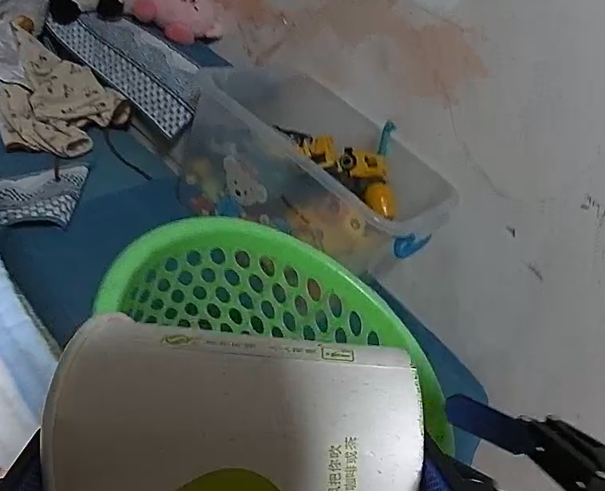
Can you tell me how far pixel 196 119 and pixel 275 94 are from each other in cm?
25.8

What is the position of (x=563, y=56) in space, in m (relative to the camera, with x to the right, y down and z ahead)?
(0.460, -0.335, 0.722)

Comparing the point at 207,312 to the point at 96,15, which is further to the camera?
the point at 96,15

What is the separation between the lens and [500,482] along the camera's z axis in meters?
0.953

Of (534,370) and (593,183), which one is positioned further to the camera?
(534,370)

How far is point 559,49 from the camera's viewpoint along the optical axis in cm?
72.3

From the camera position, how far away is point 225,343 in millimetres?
107

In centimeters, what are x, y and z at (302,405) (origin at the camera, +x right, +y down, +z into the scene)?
(0.0, 3.3, 9.9)

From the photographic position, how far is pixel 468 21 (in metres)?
0.798

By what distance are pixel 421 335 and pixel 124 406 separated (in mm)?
900

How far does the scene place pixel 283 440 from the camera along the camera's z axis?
0.309ft

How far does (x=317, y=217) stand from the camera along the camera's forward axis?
2.449 feet

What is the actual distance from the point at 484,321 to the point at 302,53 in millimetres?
662

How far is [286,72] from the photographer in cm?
101.8

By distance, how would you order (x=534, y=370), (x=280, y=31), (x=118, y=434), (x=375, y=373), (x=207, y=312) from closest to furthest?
1. (x=118, y=434)
2. (x=375, y=373)
3. (x=207, y=312)
4. (x=534, y=370)
5. (x=280, y=31)

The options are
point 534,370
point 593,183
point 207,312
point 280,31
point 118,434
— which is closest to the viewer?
point 118,434

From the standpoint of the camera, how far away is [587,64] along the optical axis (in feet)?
2.307

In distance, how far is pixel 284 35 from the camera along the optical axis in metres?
1.014

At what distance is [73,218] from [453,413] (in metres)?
0.681

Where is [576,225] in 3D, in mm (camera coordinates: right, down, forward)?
(491, -49, 782)

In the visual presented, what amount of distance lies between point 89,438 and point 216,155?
0.768 metres

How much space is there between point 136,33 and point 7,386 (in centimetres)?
98.5

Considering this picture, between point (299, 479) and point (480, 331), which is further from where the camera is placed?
point (480, 331)
